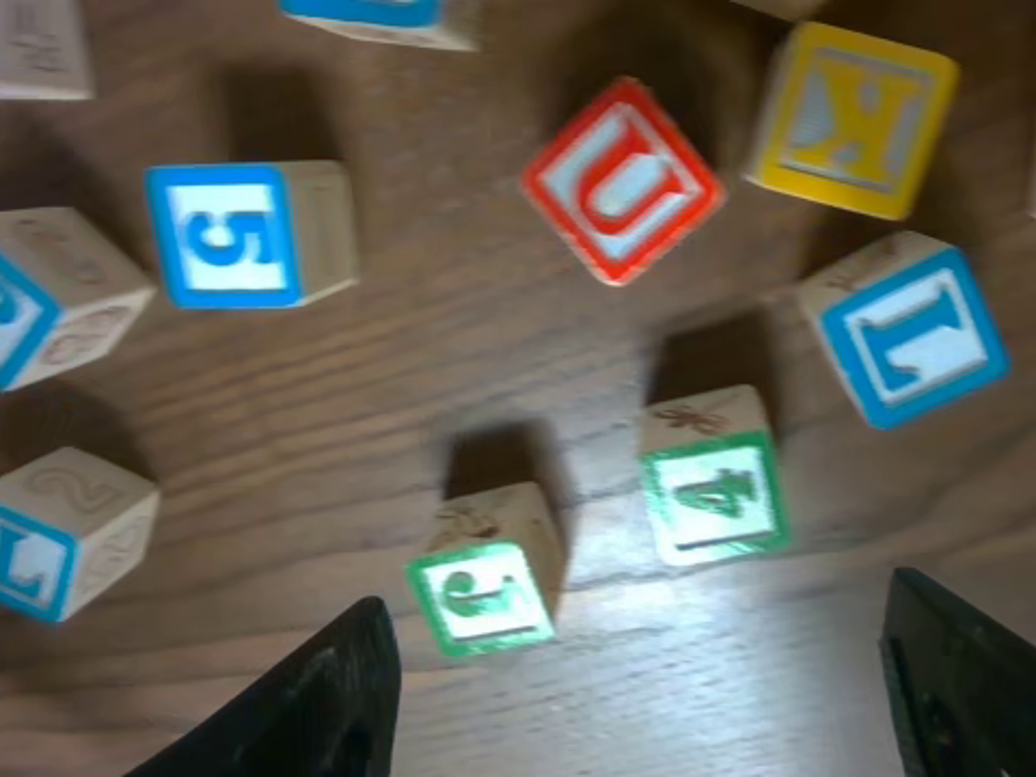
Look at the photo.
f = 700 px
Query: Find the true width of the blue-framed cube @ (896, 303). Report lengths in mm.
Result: 32 mm.
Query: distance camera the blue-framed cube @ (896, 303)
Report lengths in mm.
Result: 142 mm.
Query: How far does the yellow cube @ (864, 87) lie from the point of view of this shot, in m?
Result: 0.130 m.
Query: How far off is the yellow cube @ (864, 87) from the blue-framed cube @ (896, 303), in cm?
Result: 4.2 cm.
